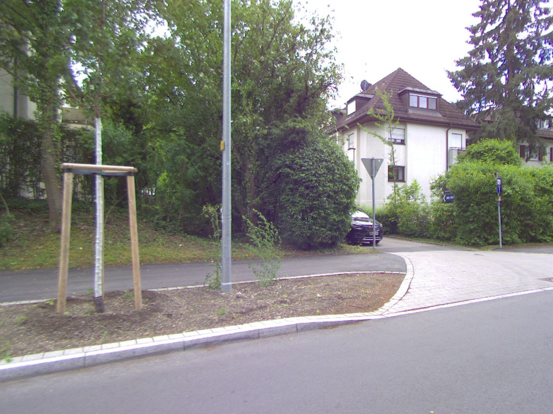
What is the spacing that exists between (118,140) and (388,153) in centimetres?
2046

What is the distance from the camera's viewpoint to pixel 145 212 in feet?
37.8

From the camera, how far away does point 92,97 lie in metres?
4.78

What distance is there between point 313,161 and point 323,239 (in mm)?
3097

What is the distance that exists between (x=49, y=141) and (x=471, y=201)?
1538 centimetres

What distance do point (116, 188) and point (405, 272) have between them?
32.3 ft

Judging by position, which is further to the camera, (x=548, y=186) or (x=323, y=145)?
(x=548, y=186)

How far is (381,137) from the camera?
22688 mm

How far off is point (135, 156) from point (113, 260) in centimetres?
392

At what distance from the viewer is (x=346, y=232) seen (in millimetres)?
14357

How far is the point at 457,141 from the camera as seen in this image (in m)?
27.5

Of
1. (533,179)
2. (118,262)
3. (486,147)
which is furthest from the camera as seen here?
(486,147)

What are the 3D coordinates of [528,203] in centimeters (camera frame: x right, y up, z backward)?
(1167, 16, -1560)

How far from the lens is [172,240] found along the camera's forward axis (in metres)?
10.1

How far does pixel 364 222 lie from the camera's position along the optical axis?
14.2 m

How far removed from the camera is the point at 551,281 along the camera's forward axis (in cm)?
736

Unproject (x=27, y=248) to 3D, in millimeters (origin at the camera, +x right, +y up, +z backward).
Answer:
(-5627, -908, -8583)

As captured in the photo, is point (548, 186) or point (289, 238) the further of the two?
point (548, 186)

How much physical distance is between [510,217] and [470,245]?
2.79m

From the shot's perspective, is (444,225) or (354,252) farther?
(444,225)

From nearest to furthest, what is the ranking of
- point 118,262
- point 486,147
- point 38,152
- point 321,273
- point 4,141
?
point 321,273
point 118,262
point 4,141
point 38,152
point 486,147

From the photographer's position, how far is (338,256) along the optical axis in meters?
10.1

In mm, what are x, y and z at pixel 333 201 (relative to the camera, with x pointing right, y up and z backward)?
(1793, 148, -11057)
